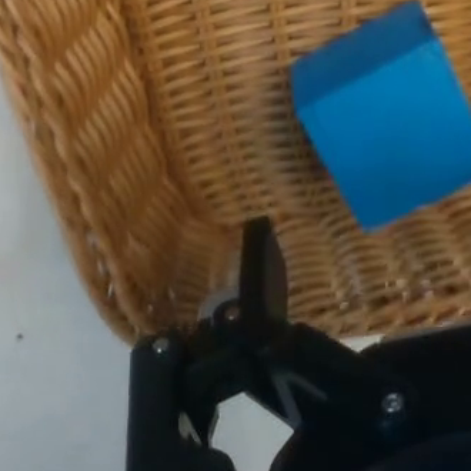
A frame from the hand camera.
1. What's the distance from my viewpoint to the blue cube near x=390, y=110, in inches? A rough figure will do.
around 11 inches
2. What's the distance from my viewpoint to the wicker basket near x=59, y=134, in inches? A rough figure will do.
around 11 inches
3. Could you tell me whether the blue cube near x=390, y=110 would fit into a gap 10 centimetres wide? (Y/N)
Y
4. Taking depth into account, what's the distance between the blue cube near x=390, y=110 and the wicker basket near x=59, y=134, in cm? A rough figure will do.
around 10 centimetres
